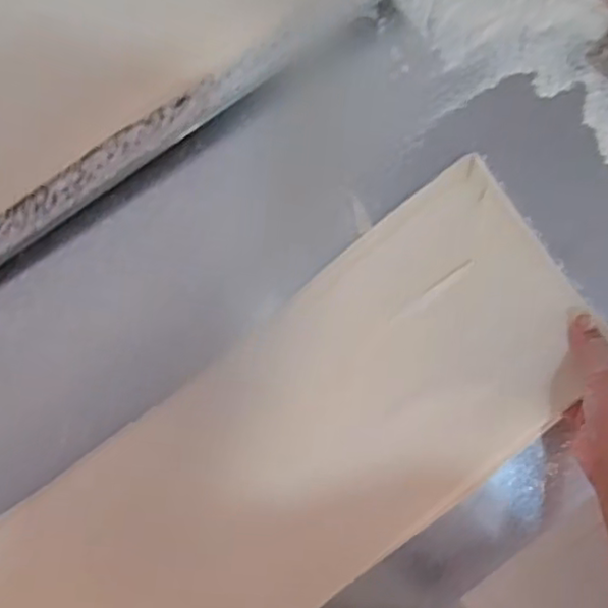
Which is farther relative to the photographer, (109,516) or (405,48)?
(405,48)

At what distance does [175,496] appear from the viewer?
1.795 ft

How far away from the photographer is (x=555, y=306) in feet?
1.787

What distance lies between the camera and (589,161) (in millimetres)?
585

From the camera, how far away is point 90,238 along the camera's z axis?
1.889ft

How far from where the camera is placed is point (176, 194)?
58.0cm

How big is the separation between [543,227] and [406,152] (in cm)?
13.4

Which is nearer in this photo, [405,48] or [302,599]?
[302,599]

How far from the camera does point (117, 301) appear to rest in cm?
58.1

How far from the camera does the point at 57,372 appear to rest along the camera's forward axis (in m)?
0.574

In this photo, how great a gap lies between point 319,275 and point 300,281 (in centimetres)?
1.6

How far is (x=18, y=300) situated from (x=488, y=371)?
39.7 centimetres

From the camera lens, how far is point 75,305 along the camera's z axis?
577 millimetres

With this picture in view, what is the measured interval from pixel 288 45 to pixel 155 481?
36.3 centimetres

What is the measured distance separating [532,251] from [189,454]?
0.333 meters

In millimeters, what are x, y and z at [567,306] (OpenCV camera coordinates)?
(218, 6, 541)

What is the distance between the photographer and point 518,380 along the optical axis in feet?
1.800

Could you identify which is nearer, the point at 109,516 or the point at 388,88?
the point at 109,516

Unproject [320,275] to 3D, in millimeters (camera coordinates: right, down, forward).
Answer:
(16, -18, 579)

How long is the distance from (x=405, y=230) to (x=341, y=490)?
22.9cm

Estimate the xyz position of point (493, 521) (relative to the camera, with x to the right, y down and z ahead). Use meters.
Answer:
(0.166, 0.193, 0.544)
